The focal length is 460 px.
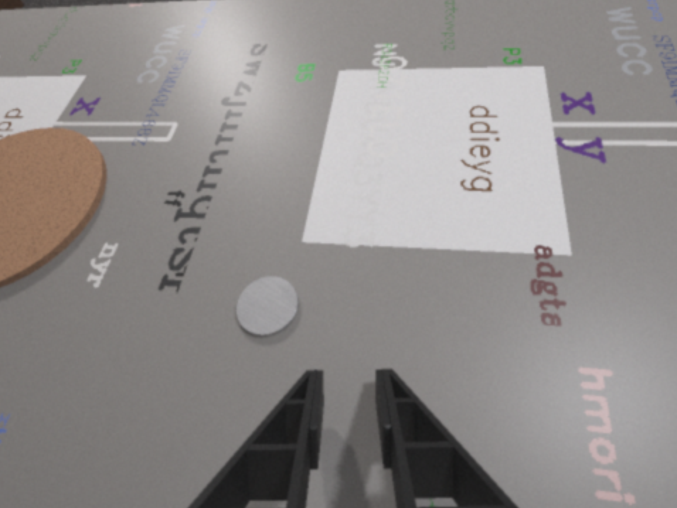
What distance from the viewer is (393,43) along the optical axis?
242 millimetres

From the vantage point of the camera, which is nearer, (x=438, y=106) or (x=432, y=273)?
(x=432, y=273)

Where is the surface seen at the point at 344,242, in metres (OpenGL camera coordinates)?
(0.003, 0.005, -0.183)

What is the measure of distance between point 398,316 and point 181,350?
0.08 m

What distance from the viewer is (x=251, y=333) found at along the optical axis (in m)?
0.17

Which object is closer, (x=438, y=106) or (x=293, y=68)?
(x=438, y=106)

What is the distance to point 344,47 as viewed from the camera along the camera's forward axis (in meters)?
0.25

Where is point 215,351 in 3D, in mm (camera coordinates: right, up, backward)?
(-44, -35, -168)

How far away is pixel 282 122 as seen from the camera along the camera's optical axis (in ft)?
0.73

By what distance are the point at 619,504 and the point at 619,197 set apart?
10.7 cm

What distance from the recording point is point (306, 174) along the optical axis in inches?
8.02

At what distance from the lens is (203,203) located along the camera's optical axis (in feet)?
0.67

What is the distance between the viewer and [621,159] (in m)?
0.18

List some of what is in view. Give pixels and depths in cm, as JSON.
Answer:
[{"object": "coin", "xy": [266, 306], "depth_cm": 17.2}, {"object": "coaster", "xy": [3, 211], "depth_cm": 21.4}]

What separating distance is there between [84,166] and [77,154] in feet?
0.03

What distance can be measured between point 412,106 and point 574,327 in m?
0.12

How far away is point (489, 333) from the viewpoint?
15.6 cm
